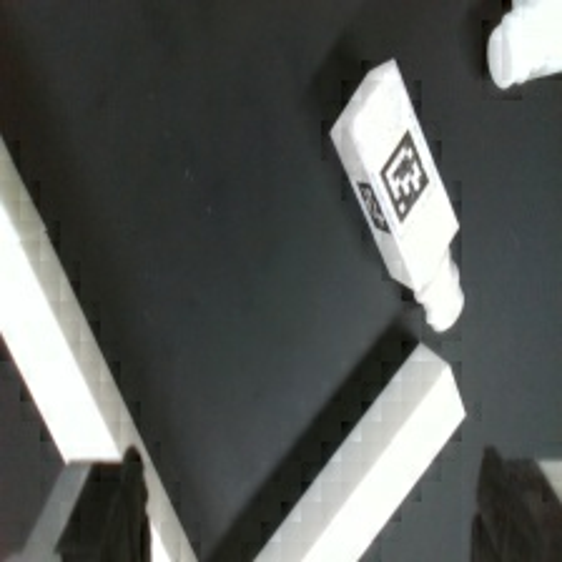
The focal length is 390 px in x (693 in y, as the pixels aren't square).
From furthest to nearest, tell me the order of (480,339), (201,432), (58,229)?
(480,339)
(201,432)
(58,229)

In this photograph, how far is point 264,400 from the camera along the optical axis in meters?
0.23

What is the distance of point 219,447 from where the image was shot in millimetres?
226

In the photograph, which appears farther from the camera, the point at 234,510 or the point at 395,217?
the point at 234,510

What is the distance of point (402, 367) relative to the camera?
0.24 meters

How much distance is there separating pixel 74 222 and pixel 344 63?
151mm

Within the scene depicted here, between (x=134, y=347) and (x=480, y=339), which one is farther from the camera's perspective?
(x=480, y=339)

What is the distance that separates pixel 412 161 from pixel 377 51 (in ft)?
0.16

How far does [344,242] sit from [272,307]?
0.05m

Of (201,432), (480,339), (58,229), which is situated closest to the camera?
(58,229)

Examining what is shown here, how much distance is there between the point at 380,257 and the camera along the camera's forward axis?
0.779 feet

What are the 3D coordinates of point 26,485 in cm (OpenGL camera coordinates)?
(-13.4, -6.1, -20.5)

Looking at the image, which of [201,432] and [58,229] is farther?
[201,432]

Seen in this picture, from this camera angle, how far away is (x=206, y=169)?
0.21 m

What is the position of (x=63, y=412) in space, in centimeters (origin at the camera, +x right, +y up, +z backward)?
(-9.9, -3.4, -17.8)

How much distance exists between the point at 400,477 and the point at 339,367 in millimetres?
48

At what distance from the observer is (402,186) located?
203 millimetres

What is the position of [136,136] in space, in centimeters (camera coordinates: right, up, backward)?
(-7.6, 4.0, -20.3)

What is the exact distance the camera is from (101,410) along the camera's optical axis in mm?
185

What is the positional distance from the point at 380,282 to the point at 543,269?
0.12m

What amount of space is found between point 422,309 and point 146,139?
170 millimetres

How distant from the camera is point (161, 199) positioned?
20.8 cm

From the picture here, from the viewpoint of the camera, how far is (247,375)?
0.742 feet
